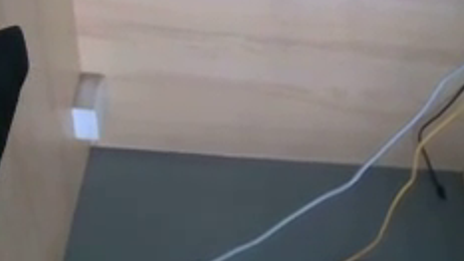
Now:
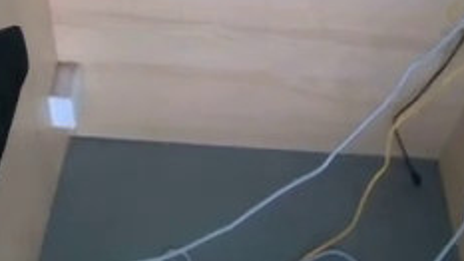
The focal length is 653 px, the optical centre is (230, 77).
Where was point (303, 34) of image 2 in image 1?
[331, 47]
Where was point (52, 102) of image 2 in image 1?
[76, 113]
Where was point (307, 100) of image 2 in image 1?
[332, 112]
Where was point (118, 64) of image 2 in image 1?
[142, 76]
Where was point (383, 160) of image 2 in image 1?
[410, 173]
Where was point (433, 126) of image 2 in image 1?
[460, 139]
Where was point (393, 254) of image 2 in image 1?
out of view
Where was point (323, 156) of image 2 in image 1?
[352, 169]
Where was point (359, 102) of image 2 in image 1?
[385, 114]
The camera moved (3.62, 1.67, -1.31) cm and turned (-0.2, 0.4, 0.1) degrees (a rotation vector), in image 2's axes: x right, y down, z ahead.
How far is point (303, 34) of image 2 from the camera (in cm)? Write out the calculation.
Same point in image 1: (331, 47)
Lens distortion: small
With the camera's turn undone = (331, 47) rotated by (0.2, -0.4, -0.1) degrees = (326, 45)
Shift in x = 326 - 303 = 23 px
Pixels from centre = 326 - 230 = 96 px
Depth = (focal length * move right - pixels from centre * move ahead) / shift = (653 * 3.62 - 96 * (-1.31)) / 23 = (2363.86 - (-125.76)) / 23 = 2489.62 / 23 = 108.2 cm
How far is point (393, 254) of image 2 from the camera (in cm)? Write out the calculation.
Same point in image 1: out of view, so can't triangulate
Estimated depth ~ 118.2 cm
